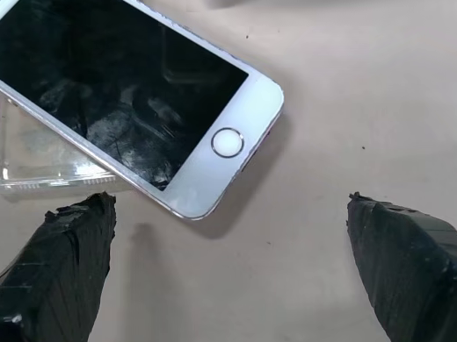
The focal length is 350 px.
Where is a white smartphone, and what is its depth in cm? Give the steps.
Location: (76, 51)
Opposite edges: (66, 137), (152, 10)
Size in pixels = sqrt((152 - 66)**2 + (137 - 10)**2) = 153 px
Physical size ~ 5.4 cm
Distance = focal length * physical size / size in pixels = 350 * 5.4 / 153 = 12.4 cm
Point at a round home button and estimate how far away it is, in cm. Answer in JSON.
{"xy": [227, 140], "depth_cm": 10.8}
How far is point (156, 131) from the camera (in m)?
0.110
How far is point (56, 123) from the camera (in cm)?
11.2
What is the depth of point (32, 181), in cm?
12.5
